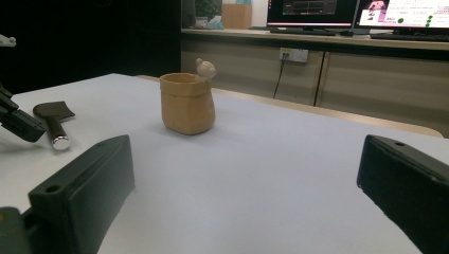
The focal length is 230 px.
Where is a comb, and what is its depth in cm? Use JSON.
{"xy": [54, 124], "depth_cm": 32.7}
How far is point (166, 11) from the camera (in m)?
1.297
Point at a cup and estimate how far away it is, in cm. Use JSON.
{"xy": [187, 103], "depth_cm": 32.3}
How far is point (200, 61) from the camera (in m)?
0.329
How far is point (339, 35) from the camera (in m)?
1.417
